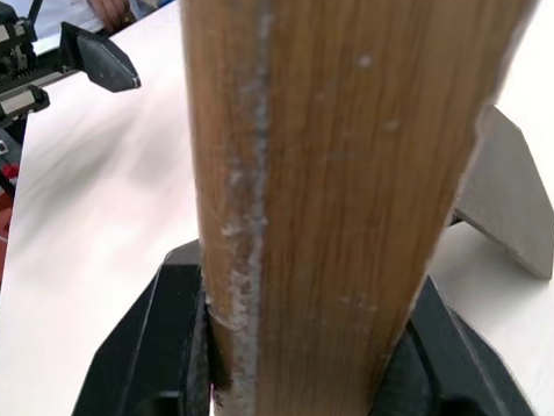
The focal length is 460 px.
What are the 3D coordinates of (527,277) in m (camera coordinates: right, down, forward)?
(0.082, 0.023, 0.153)

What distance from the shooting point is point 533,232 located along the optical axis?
145 mm

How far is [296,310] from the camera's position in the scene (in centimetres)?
5.8

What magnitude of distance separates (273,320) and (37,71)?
257 millimetres

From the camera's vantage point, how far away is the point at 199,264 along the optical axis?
2.92 inches

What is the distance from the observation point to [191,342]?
0.193 feet

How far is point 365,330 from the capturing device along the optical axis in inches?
2.40

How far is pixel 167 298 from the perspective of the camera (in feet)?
0.22

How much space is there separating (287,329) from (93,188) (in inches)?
11.37

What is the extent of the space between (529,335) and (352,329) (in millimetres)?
105

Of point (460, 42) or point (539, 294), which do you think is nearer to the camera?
point (460, 42)

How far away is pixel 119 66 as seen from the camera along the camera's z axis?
0.24 metres

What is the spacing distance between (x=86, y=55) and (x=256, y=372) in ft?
0.80

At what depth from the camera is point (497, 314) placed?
148 mm

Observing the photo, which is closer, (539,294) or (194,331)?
(194,331)

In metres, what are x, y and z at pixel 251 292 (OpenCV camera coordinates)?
(-0.003, 0.011, 0.057)

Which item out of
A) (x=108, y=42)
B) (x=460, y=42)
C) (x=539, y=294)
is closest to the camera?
(x=460, y=42)

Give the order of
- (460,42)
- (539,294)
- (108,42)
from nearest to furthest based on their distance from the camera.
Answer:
(460,42) < (539,294) < (108,42)

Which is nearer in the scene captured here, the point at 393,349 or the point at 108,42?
the point at 393,349

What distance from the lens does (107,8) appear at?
0.91 meters

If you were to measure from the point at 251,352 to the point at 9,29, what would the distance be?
0.835 ft

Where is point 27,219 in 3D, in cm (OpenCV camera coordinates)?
(-18.3, 0.8, 32.4)
